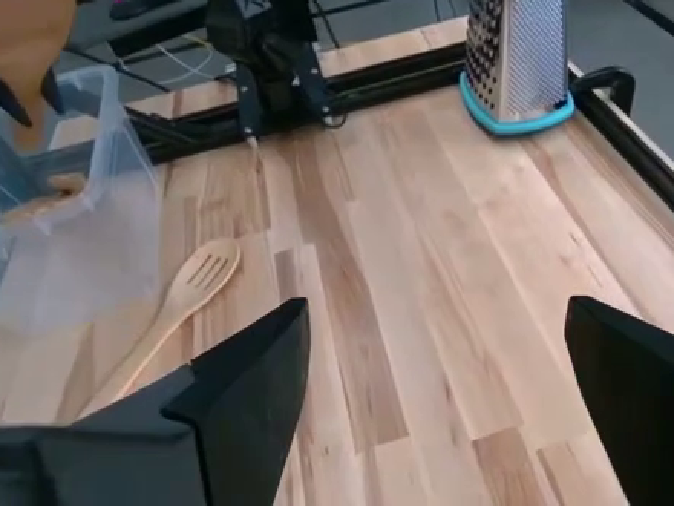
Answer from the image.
For alignment with the wooden spatula at pixel (14, 17), is a rightward move of the end effector required? (yes/no)
No

How far should the end effector advance along its axis to be level with the wooden spatula at pixel (14, 17)?
Approx. 0.271 meters

